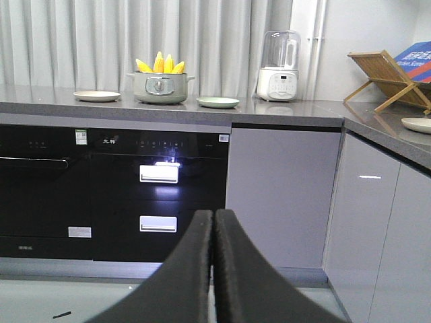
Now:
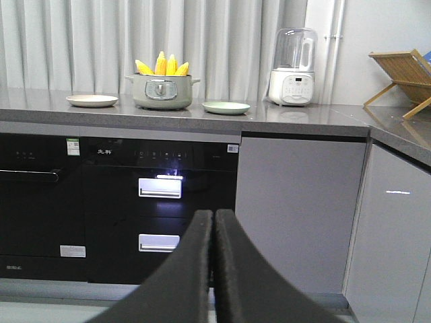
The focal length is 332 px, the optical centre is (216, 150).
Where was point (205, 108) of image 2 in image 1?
[199, 102]
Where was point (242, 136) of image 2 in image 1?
[232, 127]
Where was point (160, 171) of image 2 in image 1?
[159, 159]
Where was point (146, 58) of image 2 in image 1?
[144, 57]
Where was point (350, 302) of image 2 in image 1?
[329, 276]
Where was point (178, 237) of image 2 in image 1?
[175, 218]
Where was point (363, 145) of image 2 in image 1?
[339, 135]
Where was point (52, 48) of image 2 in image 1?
[56, 48]
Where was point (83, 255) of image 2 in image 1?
[89, 235]
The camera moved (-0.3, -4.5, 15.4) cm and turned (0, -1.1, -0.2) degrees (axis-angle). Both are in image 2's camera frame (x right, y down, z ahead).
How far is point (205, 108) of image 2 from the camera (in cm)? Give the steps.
Match in image 1: (199, 102)
Lens distortion: small
With the camera's turn undone = (199, 102) rotated by (0, 1.1, 0.2) degrees = (206, 102)
Shift in y = 102 - 108 = -6 px, too small to triangulate
Depth: about 132.3 cm
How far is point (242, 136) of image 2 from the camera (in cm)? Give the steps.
Match in image 1: (232, 127)
Lens distortion: small
With the camera's turn undone = (232, 127) rotated by (0, 1.1, 0.2) degrees = (238, 127)
Shift in y = 127 - 136 = -9 px, too small to triangulate
Depth: about 123.8 cm
